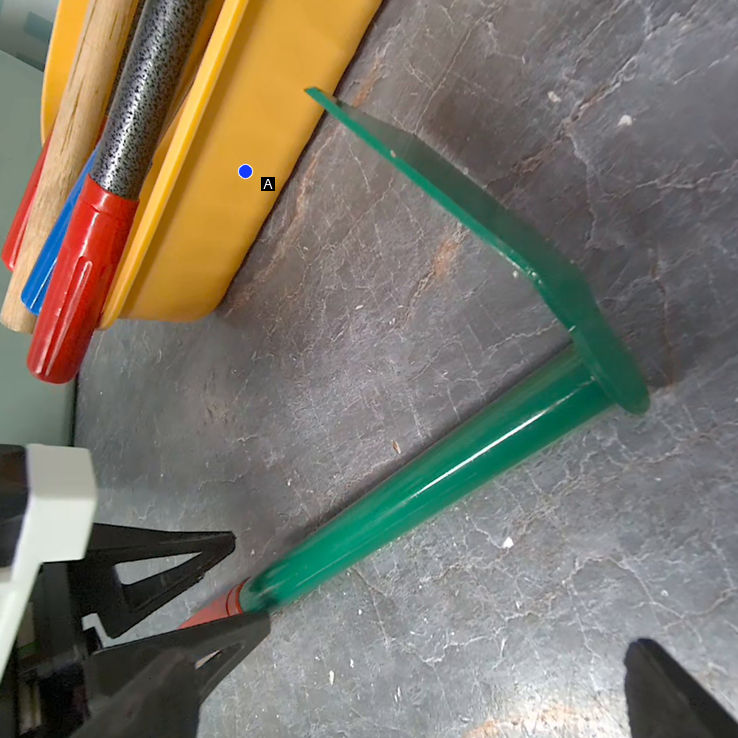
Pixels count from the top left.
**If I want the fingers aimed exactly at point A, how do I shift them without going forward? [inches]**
3.2 to the left, then 3.0 up

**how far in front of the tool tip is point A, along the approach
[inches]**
8.1

